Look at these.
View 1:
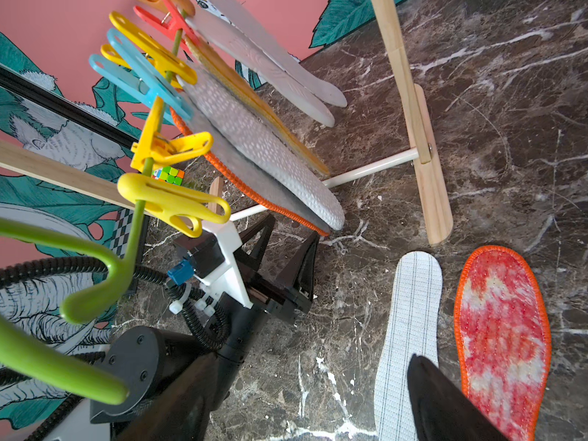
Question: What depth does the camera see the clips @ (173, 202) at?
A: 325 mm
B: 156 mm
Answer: B

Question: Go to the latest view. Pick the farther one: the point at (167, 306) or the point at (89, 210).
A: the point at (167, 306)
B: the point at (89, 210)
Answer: B

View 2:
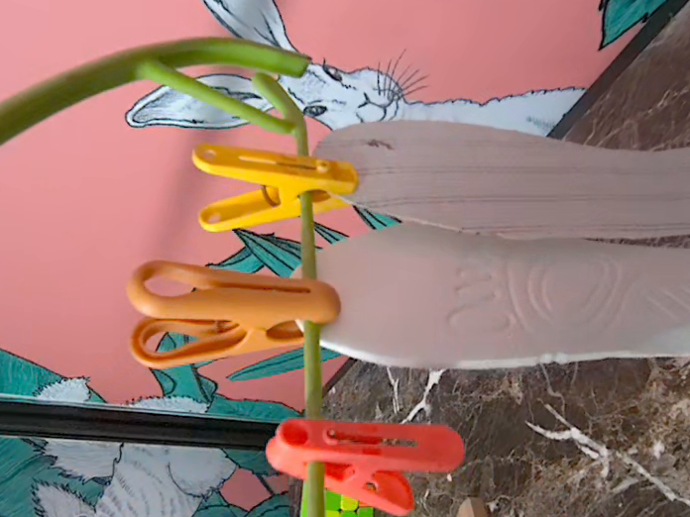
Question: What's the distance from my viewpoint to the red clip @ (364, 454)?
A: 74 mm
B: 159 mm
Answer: B

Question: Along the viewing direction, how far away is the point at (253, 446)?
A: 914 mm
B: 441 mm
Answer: A

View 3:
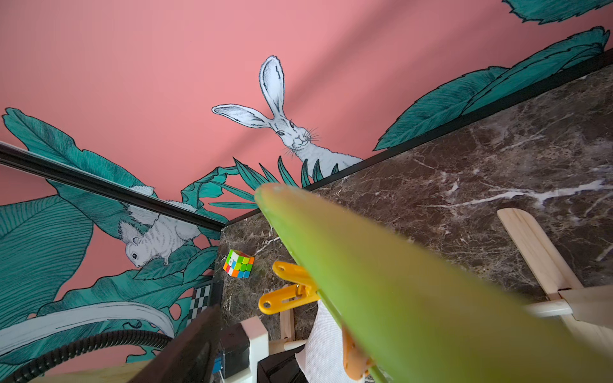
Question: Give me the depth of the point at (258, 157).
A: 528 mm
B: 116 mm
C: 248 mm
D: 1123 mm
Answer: A

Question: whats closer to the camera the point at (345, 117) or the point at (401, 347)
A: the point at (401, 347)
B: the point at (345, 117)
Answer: A

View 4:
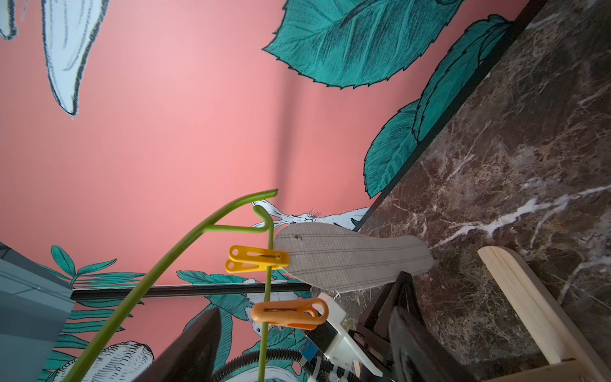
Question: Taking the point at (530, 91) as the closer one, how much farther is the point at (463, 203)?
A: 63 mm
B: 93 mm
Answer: A

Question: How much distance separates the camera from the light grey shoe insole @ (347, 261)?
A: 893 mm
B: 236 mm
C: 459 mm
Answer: B

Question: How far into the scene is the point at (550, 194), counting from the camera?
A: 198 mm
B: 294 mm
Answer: A

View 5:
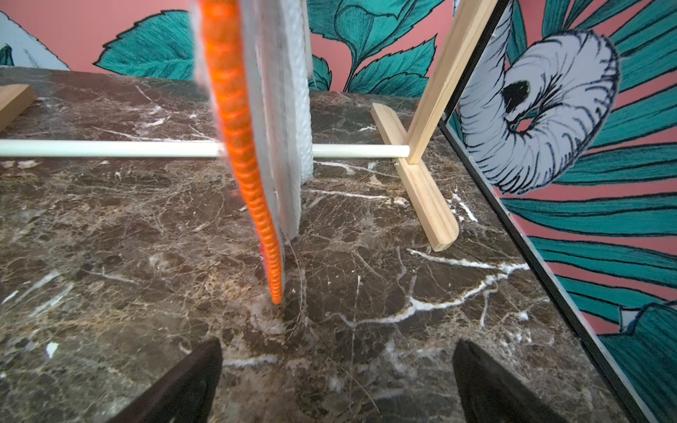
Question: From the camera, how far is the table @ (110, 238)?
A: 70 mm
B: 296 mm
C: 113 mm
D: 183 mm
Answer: D

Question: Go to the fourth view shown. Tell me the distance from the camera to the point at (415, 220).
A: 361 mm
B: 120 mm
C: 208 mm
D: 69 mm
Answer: A

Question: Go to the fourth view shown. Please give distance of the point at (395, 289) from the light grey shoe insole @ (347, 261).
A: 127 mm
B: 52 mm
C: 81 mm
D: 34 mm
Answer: C

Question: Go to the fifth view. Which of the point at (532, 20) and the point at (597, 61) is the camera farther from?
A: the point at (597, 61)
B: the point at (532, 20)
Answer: B

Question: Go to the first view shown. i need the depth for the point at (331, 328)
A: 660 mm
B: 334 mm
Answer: B

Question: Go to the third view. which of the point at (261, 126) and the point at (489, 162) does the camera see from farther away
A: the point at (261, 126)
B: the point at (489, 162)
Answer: A

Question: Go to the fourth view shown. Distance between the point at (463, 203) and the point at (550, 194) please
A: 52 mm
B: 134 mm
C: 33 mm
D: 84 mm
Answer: D

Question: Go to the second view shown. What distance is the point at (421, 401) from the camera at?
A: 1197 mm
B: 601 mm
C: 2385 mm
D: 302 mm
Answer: B

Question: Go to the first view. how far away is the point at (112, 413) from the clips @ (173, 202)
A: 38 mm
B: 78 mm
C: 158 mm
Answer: C

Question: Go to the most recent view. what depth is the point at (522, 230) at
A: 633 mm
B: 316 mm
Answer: B

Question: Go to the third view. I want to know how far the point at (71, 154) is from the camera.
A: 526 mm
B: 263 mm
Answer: A

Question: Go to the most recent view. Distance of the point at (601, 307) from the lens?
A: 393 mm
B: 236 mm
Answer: B

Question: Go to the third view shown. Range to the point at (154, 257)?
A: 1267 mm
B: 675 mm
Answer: B

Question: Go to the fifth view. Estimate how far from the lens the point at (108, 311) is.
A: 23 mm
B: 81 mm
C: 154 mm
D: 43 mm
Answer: C

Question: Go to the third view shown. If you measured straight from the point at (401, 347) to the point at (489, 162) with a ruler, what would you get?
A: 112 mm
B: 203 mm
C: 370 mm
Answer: C

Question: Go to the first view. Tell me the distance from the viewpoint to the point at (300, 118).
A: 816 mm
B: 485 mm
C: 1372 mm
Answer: B

